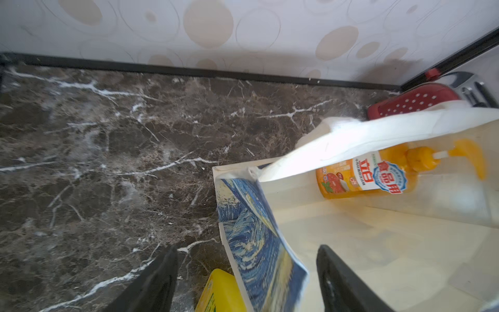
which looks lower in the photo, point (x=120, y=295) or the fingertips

point (x=120, y=295)

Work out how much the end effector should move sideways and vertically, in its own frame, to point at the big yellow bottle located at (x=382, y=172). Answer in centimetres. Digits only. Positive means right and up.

[+22.9, -7.0]

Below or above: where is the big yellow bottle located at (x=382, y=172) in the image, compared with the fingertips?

above

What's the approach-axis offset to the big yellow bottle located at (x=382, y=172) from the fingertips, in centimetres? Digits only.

18.9

